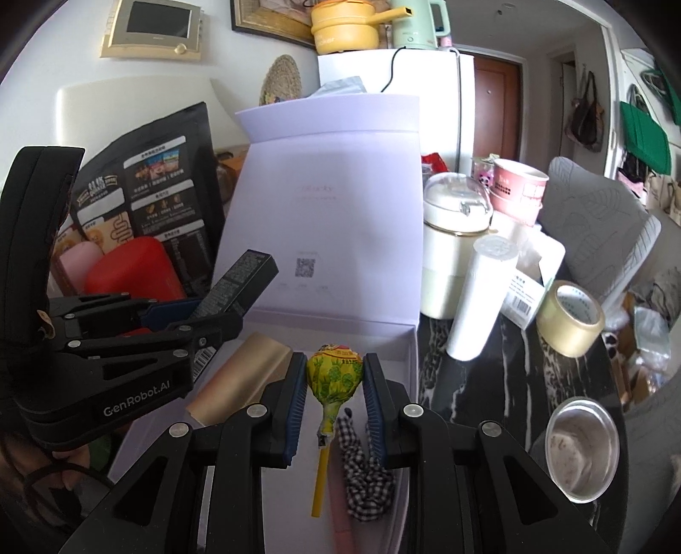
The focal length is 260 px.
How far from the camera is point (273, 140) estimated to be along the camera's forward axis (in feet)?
0.988

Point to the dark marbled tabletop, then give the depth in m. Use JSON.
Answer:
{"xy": [502, 375], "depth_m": 0.234}

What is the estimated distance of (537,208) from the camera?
0.270 metres

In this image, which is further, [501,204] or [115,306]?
[501,204]

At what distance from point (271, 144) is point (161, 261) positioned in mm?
207

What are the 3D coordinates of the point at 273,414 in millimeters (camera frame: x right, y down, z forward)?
(-20, 40, 76)

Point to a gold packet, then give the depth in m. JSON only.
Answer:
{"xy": [243, 377], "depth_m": 0.198}

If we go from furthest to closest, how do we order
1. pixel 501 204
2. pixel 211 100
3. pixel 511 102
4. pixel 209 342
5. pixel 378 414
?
pixel 511 102 > pixel 211 100 > pixel 501 204 > pixel 209 342 > pixel 378 414

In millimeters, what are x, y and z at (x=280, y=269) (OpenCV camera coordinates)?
(-55, -22, 261)

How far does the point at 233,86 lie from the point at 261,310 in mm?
584

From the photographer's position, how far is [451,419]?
0.684 ft

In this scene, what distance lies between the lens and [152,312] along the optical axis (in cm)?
13.6

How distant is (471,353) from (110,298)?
12.90 inches

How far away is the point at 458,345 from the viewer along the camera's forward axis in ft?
0.827

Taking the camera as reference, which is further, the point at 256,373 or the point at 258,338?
the point at 258,338

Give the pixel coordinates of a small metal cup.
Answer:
[581,452]

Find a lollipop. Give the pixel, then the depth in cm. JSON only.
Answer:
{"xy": [335, 375], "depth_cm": 10.4}

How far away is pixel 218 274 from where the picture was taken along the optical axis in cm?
27.7

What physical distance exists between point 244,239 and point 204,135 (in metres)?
0.132

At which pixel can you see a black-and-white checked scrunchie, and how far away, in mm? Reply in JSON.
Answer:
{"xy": [365, 473], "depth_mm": 160}

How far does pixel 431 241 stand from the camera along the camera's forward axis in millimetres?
246

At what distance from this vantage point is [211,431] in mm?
68

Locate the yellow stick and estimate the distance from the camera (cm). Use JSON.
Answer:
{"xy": [320, 482], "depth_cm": 9.5}
